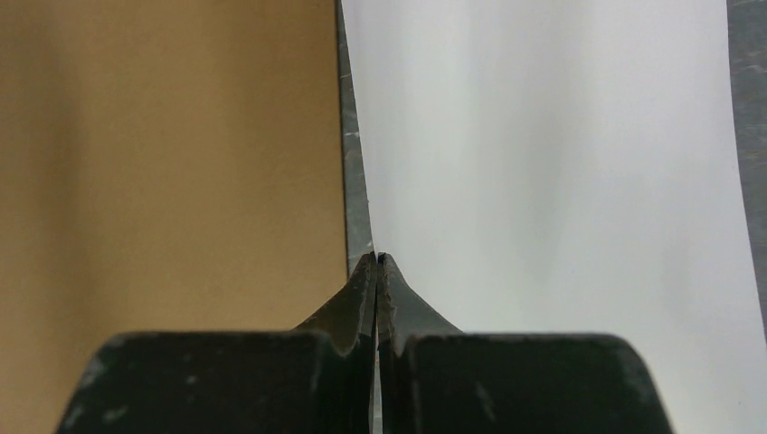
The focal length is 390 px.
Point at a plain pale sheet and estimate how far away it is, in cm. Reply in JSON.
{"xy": [544, 106], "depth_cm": 25.2}
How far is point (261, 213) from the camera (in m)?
0.270
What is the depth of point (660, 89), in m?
0.252
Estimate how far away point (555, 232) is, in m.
0.260
